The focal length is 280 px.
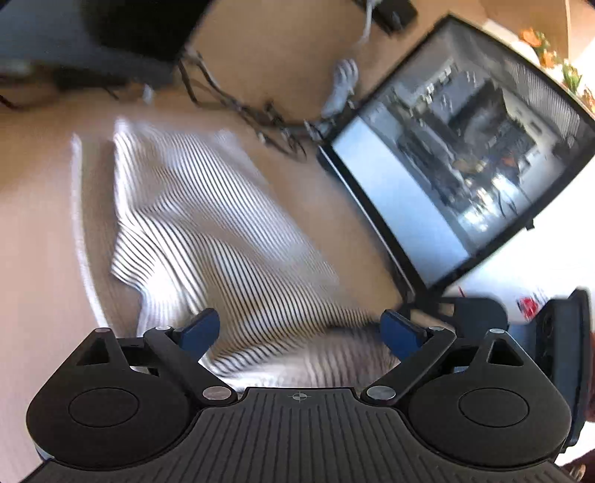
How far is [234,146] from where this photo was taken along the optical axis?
27.2 centimetres

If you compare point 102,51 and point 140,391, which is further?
point 102,51

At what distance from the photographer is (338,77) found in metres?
0.465

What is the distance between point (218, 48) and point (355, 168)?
0.318 m

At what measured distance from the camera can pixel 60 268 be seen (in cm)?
13.1

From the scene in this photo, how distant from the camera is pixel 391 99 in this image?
0.433 m

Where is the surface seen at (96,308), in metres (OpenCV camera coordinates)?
(-0.120, 0.038, 0.131)

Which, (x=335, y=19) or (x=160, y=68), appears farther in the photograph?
(x=335, y=19)

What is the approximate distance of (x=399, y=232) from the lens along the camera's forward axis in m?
0.421

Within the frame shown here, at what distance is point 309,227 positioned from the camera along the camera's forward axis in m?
0.355

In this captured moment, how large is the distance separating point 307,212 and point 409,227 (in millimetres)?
165

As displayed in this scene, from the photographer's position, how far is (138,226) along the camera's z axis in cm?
14.9

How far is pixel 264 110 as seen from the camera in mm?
482

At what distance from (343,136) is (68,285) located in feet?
1.644

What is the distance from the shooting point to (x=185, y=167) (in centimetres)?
21.0

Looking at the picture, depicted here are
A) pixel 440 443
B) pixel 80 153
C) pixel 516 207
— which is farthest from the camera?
pixel 516 207

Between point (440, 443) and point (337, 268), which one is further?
point (337, 268)

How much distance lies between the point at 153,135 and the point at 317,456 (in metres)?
0.237

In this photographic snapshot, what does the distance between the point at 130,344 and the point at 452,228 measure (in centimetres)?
40.0

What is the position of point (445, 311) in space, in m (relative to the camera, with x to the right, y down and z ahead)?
(0.101, 0.045, 0.169)

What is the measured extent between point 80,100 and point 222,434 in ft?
1.197

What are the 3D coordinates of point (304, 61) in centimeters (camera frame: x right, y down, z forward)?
(1.2, -33.1, 42.5)

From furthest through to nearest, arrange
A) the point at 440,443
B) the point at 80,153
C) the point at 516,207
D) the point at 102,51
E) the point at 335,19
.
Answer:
the point at 335,19, the point at 516,207, the point at 80,153, the point at 102,51, the point at 440,443
